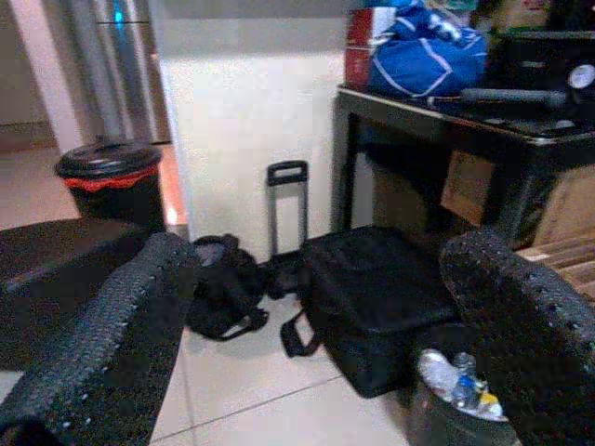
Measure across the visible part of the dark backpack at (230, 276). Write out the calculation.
Real span ≈ 30.0 cm
Edge pixels: (225, 340), (234, 236)
Span in the image = √((234 - 225)² + (340 - 236)²) = 104 px
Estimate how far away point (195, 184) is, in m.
1.174
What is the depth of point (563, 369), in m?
0.063
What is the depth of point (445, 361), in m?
0.775
